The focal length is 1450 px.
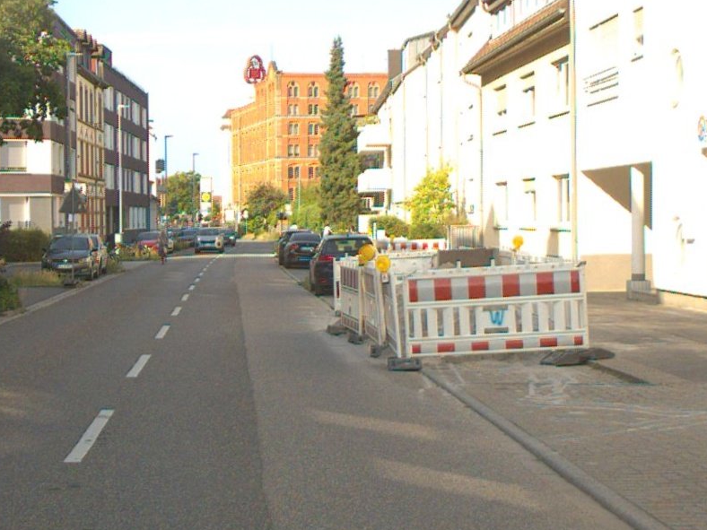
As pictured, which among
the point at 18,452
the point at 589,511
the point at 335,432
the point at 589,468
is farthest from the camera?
the point at 335,432

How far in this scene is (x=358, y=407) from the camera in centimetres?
1314

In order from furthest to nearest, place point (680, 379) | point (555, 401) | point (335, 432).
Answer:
point (680, 379) > point (555, 401) > point (335, 432)

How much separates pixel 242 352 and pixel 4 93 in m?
42.5

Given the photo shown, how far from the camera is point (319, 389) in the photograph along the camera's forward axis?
14.7 m

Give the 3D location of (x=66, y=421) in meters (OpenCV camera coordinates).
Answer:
(-2.38, 1.24, 11.91)

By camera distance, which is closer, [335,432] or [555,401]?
[335,432]

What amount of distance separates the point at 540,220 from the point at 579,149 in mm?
5631

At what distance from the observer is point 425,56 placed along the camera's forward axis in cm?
7049

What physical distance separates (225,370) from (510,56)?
2696 cm

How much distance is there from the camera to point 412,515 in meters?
8.23

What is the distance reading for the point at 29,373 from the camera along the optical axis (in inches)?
641

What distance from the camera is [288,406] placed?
1294 cm

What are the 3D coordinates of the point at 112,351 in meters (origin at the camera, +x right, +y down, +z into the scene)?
(-3.17, 1.10, 18.95)

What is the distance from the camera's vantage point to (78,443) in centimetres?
1075

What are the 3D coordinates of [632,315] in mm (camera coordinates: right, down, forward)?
(4370, 750, 23160)

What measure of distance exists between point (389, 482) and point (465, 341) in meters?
8.19

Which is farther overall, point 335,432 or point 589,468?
point 335,432

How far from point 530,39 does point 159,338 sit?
19741 mm

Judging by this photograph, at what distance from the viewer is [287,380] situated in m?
15.5

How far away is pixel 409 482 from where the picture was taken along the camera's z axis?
9254 millimetres

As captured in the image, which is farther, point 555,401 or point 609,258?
point 609,258

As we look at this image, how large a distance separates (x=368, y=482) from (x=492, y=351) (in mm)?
8727
